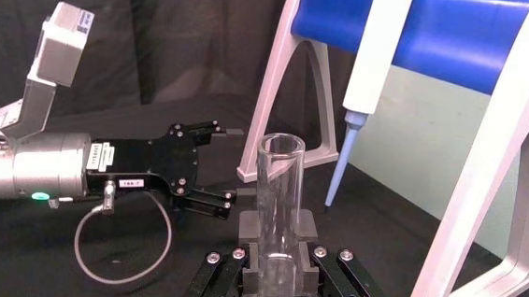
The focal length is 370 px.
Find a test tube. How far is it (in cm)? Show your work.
Position in the image: (282, 275)
Endpoints: (259, 215), (298, 215)
Size in pixels = 298 - 259 = 39 px
Real size ≈ 1.5 cm
Distance from the camera = focal length × real size / size in pixels = 370 × 1.5 / 39 = 14.2 cm
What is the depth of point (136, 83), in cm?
73.7
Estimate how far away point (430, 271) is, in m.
0.276
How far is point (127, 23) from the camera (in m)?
0.685
